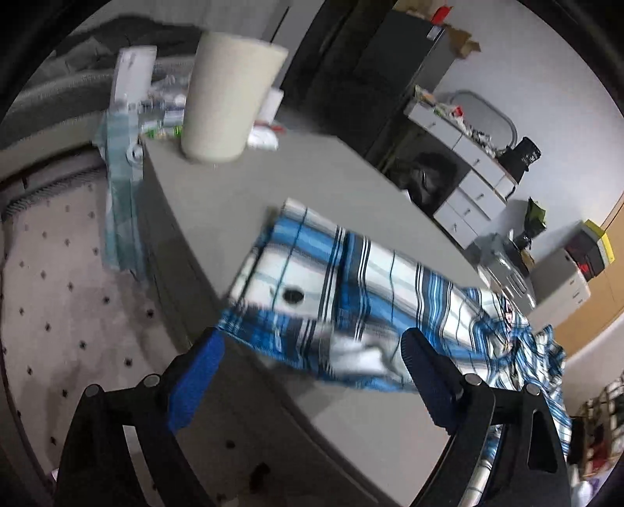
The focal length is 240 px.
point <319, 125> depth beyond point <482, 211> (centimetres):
46
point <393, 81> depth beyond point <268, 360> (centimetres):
107
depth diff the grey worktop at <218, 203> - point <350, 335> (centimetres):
3
